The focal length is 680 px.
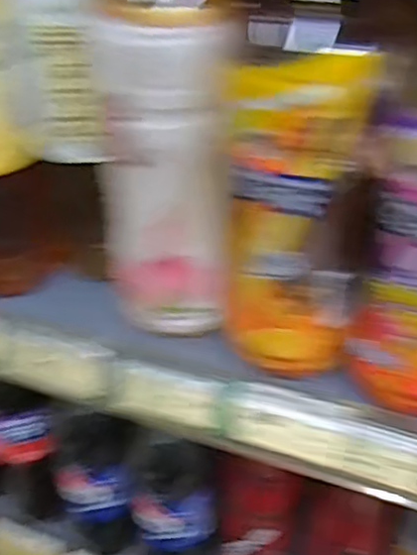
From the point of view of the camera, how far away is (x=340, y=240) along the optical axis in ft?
0.978

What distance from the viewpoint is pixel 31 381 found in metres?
0.407

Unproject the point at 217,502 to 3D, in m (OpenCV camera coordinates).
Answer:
(0.008, 0.175, 0.522)

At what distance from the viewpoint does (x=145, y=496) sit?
0.518 meters

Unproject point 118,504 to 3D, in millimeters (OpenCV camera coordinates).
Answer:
(-69, 177, 532)

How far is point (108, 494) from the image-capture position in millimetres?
529

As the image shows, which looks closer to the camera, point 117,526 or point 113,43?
point 113,43

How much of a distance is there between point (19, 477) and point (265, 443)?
0.316 meters

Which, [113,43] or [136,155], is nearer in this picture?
[113,43]

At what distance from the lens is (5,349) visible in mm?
397

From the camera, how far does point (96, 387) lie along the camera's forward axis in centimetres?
38.2

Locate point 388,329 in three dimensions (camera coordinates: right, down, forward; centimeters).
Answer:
(8.3, 2.4, 30.7)

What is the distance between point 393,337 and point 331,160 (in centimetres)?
9.5

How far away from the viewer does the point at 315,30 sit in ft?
0.820

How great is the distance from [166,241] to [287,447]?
0.125 meters

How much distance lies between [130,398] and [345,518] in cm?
21.0

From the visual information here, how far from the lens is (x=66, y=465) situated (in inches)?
20.71

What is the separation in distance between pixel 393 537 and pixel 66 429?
0.248 meters

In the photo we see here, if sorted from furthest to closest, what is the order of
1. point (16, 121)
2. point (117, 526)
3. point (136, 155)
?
point (117, 526), point (16, 121), point (136, 155)

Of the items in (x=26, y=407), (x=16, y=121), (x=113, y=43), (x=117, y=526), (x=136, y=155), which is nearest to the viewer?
(x=113, y=43)

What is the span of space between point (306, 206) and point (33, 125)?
0.491 ft

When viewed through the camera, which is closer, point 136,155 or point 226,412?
point 136,155

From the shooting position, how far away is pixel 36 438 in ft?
1.695
